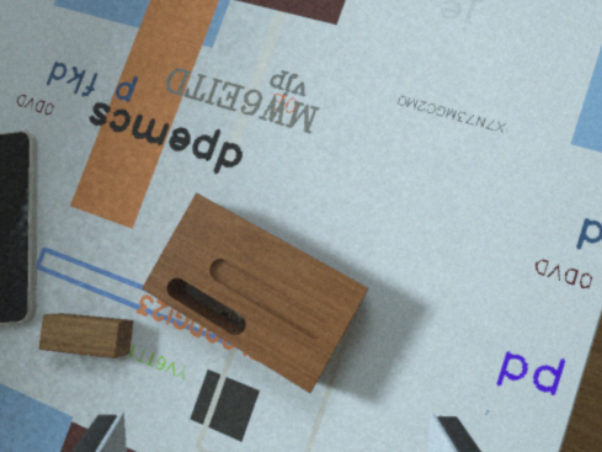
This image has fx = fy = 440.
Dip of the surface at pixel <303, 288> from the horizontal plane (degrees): 0
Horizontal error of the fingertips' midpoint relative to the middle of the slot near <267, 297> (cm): 4.5
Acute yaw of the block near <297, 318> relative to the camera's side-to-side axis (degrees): 29
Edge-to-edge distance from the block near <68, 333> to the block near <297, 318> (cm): 3.0
